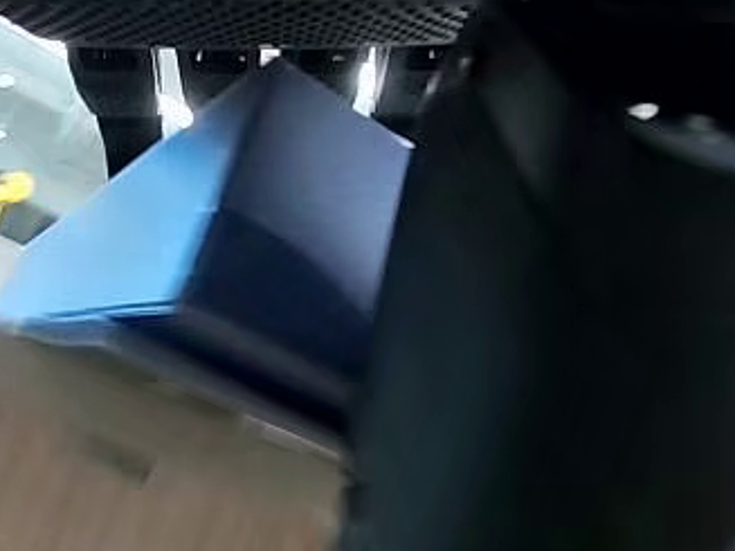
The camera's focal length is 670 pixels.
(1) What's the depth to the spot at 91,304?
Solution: 3.8 inches, roughly.
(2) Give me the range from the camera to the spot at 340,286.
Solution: I'd say 3.2 inches.
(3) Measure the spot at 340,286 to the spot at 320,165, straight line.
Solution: My estimate is 0.8 inches.
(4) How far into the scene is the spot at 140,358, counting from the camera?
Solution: The spot at 140,358 sits about 3.5 inches away.
